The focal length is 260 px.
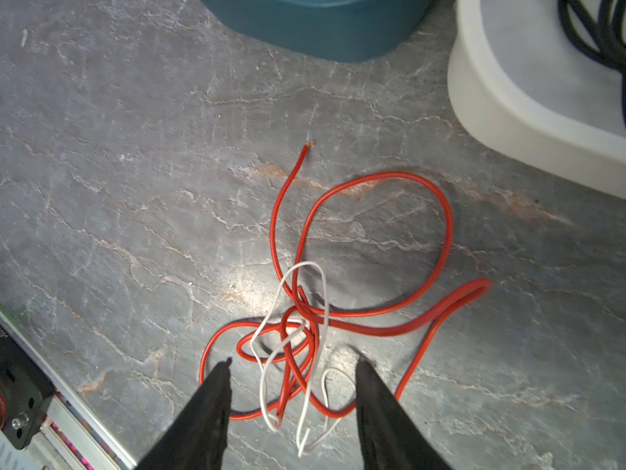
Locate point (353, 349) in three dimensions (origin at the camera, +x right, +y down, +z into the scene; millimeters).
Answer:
(24, 66, 167)

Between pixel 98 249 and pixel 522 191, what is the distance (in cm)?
29.9

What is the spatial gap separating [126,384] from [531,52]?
0.339 meters

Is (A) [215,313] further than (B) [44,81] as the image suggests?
No

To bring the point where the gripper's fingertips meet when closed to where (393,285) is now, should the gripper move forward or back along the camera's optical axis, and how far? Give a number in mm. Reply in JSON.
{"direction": "forward", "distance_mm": 64}

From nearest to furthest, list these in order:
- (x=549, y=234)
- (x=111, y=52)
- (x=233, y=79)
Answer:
(x=549, y=234), (x=233, y=79), (x=111, y=52)

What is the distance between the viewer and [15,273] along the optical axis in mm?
235

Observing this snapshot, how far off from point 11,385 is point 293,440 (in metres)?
0.273

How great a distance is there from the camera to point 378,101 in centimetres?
15.6

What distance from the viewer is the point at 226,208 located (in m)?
0.181

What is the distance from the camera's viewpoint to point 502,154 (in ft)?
0.475

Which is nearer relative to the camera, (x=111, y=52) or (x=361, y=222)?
(x=361, y=222)

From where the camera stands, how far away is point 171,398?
0.200 m

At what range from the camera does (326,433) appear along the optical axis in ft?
0.566

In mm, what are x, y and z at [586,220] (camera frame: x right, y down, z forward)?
(132, -7, 139)

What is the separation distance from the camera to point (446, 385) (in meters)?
0.157

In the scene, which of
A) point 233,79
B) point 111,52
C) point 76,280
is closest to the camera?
point 233,79

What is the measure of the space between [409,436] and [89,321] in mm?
266

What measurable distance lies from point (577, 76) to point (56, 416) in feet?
1.457

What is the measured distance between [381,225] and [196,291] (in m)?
0.138

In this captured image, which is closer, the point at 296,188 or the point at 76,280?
the point at 296,188

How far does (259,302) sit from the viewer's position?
0.588 ft

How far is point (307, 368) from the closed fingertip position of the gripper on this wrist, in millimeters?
85

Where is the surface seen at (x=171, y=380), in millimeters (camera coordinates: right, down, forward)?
(-111, 105, 200)

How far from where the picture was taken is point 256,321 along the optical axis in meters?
0.180

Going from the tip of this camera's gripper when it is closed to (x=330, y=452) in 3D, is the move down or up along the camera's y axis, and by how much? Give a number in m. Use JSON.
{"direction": "down", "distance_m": 0.082}

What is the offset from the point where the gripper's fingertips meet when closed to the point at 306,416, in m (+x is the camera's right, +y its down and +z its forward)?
(0.004, 0.063, 0.081)
